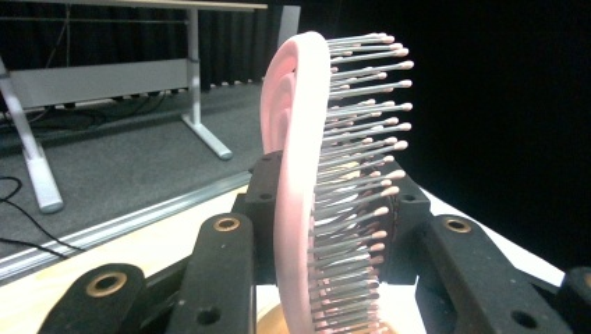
From where the picture was taken, the hairbrush at (300,173) is about 0.068 m away.
Looking at the surface at (89,106) and the surface at (485,98), the camera sits closer to the surface at (485,98).
Comparing the surface at (492,153) and the surface at (226,59), the more distant object is the surface at (226,59).
From where the picture was taken, the surface at (128,20) is about 1.537 m away.
